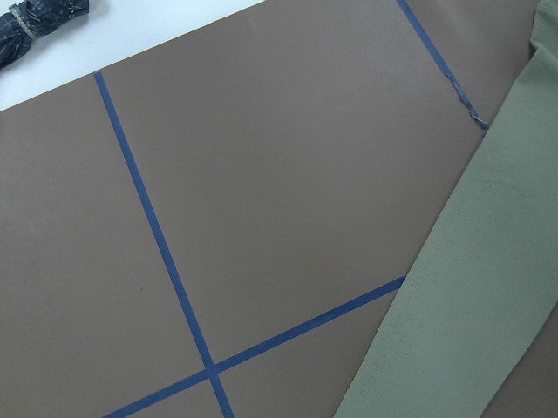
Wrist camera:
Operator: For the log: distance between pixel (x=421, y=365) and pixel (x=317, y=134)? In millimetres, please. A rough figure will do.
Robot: about 284 millimeters
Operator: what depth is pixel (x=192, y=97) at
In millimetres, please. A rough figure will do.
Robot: about 510 millimeters
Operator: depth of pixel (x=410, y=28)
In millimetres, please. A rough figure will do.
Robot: about 521 millimeters
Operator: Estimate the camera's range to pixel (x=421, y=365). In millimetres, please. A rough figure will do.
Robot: about 427 millimeters
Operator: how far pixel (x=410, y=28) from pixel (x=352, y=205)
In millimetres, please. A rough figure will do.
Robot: about 249 millimeters
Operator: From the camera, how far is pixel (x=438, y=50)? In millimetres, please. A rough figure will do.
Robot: about 512 millimeters
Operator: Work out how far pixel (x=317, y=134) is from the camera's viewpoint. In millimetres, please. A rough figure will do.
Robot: about 492 millimeters
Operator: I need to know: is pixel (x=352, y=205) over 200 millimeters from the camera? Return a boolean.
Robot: true
